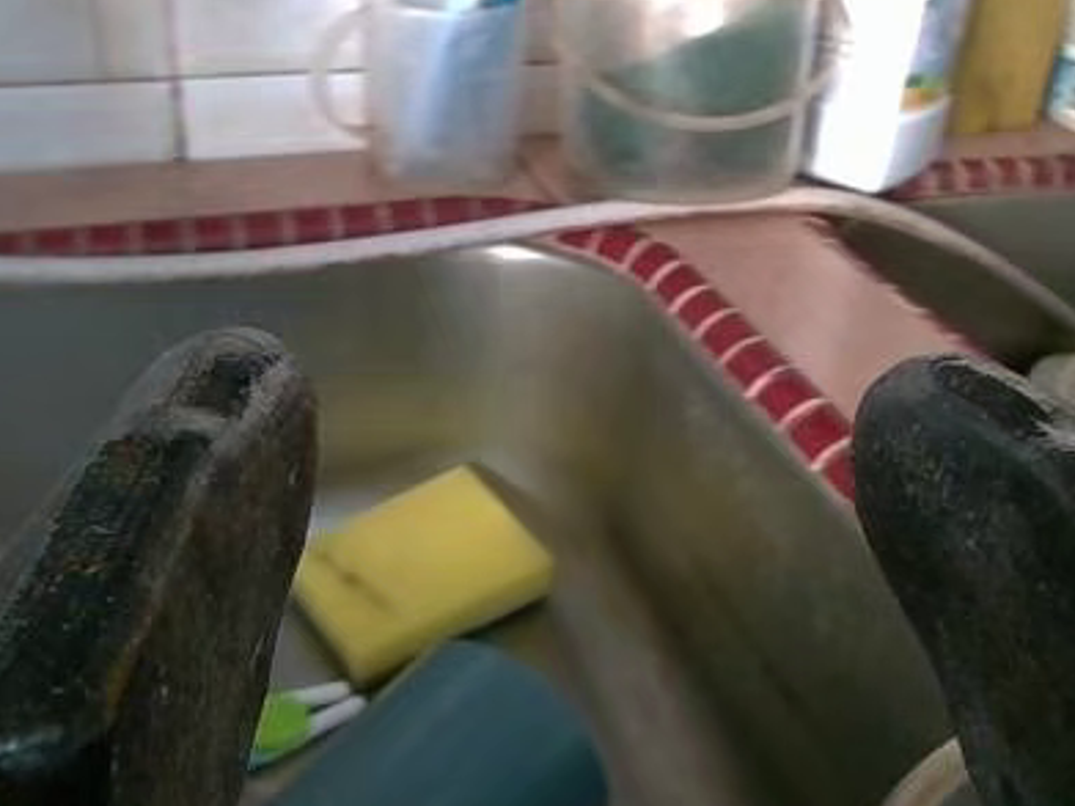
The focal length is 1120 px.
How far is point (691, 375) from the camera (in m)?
0.387
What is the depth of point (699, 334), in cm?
38.8
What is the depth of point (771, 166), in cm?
44.5
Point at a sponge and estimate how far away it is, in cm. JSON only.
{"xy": [438, 562], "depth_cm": 44.5}
